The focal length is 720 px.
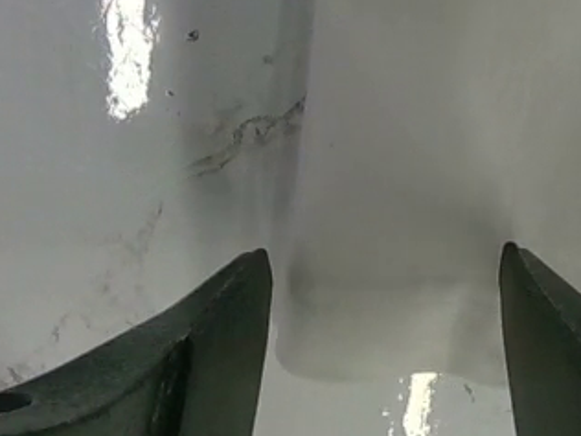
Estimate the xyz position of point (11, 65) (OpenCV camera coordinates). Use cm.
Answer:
(-5.3, -3.0, 14.5)

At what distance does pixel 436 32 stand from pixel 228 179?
54 mm

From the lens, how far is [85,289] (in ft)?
0.558

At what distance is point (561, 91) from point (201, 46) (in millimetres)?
74

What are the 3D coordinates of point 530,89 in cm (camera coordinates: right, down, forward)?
(4.9, -2.7, 14.3)

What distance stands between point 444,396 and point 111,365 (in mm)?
117

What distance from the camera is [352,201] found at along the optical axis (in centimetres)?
15.7

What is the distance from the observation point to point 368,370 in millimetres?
182

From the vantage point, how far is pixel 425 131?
0.485ft

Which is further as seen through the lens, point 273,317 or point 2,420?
point 273,317

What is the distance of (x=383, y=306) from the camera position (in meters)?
0.170

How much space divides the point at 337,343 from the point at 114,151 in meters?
0.068

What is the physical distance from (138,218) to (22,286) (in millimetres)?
31

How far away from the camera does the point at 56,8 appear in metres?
0.140

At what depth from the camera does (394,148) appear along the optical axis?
0.150 meters

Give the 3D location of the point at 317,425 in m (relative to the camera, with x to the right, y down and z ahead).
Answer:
(0.007, 0.054, 0.192)

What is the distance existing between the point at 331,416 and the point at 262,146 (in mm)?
78

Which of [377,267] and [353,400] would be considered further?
[353,400]

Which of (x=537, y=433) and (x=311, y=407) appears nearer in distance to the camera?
(x=537, y=433)

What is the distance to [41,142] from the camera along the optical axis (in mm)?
153

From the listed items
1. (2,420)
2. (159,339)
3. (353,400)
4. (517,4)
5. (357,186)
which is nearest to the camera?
(2,420)

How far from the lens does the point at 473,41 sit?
0.455 feet

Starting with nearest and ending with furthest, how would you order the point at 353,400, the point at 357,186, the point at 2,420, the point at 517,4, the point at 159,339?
the point at 2,420
the point at 159,339
the point at 517,4
the point at 357,186
the point at 353,400
